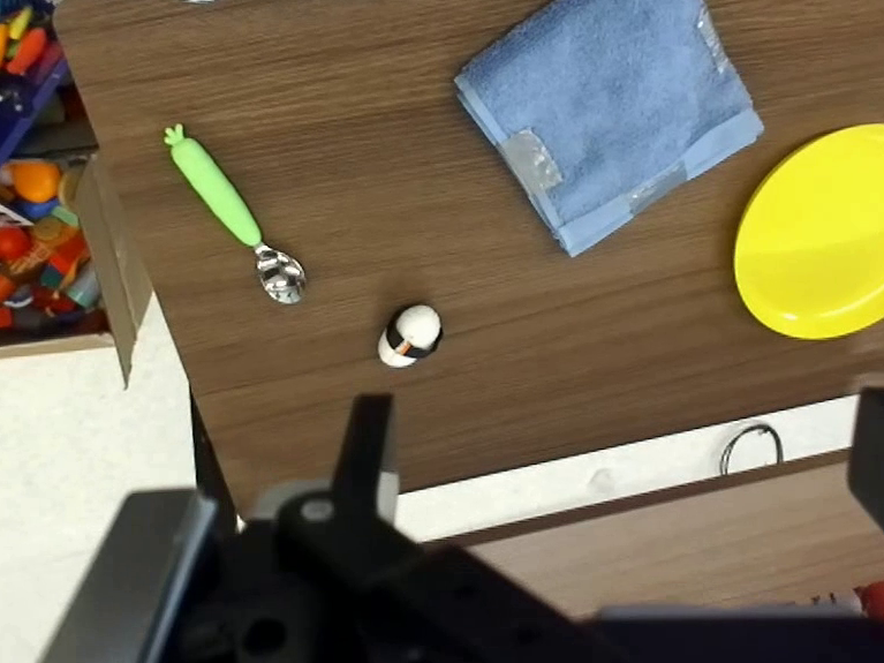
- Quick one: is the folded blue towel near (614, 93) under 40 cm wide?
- yes
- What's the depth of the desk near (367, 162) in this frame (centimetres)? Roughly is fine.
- Depth: 60 cm.
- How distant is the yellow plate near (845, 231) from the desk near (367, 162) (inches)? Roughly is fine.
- Best guess: 15 in.
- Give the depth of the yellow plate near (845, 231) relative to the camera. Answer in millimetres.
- I'd estimate 670 mm.
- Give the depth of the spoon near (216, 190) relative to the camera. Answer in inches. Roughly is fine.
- 22 in.
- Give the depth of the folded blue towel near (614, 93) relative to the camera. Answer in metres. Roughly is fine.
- About 0.57 m.
